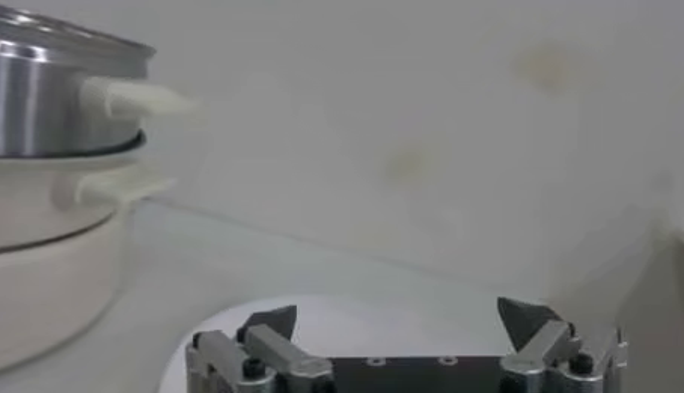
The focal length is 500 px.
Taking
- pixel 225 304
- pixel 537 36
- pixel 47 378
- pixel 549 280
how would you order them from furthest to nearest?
1. pixel 549 280
2. pixel 537 36
3. pixel 225 304
4. pixel 47 378

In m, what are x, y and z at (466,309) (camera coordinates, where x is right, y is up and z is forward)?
(0.158, -0.143, 0.624)

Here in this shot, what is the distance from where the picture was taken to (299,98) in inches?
26.84

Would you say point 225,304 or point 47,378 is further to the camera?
point 225,304

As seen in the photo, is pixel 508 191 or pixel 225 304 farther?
pixel 508 191

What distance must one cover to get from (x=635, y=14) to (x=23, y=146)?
0.681 meters

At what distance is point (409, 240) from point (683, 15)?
0.469 meters

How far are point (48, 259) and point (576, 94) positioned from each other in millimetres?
619

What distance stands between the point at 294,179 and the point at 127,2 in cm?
32.2

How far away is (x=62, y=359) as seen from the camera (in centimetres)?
37.0

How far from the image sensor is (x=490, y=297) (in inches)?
26.66

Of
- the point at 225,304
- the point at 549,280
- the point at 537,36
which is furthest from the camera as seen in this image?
the point at 549,280

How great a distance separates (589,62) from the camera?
0.637m

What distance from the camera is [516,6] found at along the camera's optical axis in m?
0.630

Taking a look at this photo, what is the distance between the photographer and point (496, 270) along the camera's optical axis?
71.4 cm

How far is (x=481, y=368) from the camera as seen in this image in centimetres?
16.0

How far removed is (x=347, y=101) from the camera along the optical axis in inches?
26.65

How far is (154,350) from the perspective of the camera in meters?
0.404

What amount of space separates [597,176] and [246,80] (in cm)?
50.2

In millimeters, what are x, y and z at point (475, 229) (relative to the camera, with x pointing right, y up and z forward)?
(191, -47, 703)

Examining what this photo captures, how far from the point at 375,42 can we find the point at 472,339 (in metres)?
0.391

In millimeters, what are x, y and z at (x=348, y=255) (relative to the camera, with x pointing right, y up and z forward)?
(11, -83, 713)
